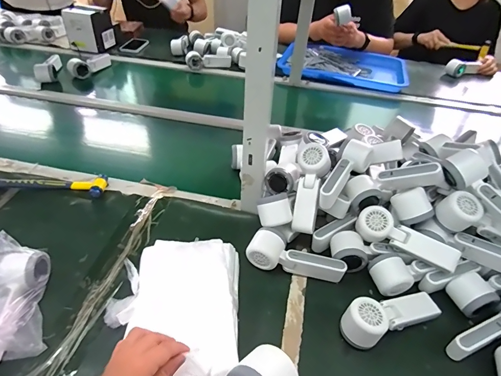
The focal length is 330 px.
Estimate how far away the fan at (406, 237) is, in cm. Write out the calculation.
Edge pixels: (358, 216), (456, 265)
Real size ~ 18.8 cm
Size in the image = sqrt((456 - 358)**2 + (265 - 216)**2) = 110 px
Depth = focal length * real size / size in the image = 330 * 18.8 / 110 = 56.4 cm
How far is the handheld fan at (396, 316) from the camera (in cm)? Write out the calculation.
Edge pixels: (341, 334), (427, 294)
Real size ~ 14.7 cm
Size in the image = sqrt((427 - 341)**2 + (334 - 294)**2) = 95 px
Depth = focal length * real size / size in the image = 330 * 14.7 / 95 = 51.1 cm
